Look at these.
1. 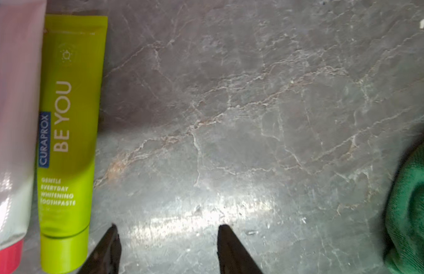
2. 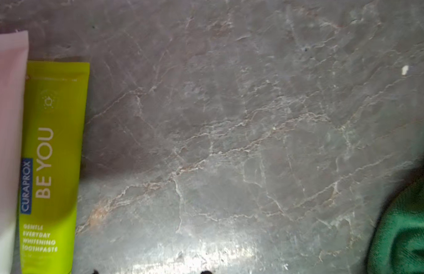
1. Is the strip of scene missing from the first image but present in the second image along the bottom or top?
top
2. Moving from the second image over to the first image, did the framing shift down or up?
down
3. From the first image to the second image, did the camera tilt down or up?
up
